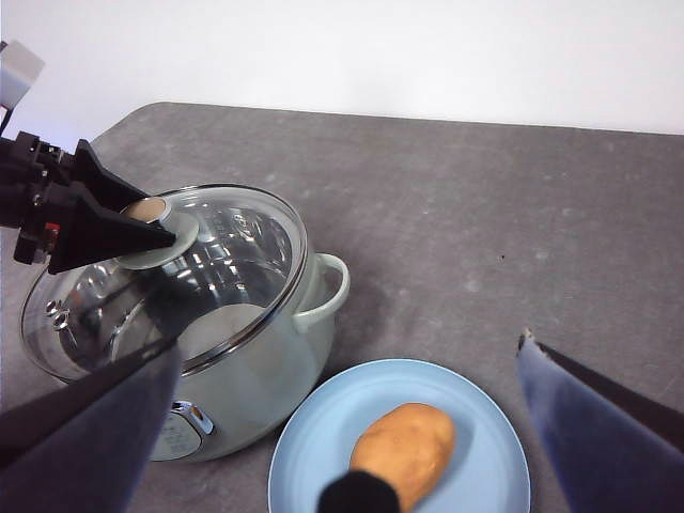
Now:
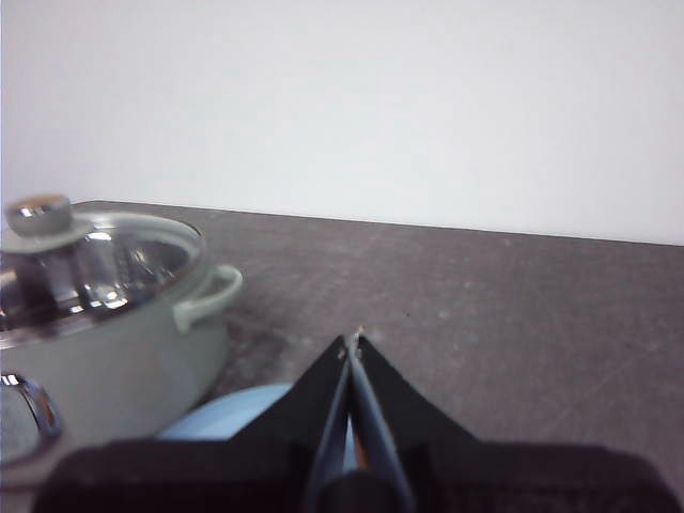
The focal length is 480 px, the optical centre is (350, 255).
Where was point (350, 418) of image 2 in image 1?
on the gripper
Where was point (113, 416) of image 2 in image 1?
[256, 411]
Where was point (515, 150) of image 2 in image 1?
[631, 37]
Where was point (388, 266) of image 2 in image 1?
[476, 188]
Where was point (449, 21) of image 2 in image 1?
out of view
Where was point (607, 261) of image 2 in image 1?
out of view
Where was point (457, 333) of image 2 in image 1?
[558, 281]
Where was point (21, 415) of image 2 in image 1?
[184, 429]
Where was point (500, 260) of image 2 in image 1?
[602, 175]
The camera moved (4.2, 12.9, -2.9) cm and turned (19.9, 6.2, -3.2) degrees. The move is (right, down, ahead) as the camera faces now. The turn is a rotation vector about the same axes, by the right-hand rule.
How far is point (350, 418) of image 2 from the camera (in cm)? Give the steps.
In image 1: it moves with the camera, so can't triangulate
Depth by eye ~ 12.6 cm
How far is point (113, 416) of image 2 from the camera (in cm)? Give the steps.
In image 1: (256, 411)
Lens distortion: small
Without the rotation = (256, 411) rotated by (-19.9, -6.2, 3.2) degrees = (158, 629)
Disparity in y = 629 - 416 = 213 px
Pixels from centre = 629 - 255 = 374 px
Depth = (focal length * move down - pixels from centre * move ahead) / disparity = (480 * 12.9 - 374 * (-2.9)) / 213 = (6192 - (-1084.6)) / 213 = 7276.6 / 213 = 34.2 cm
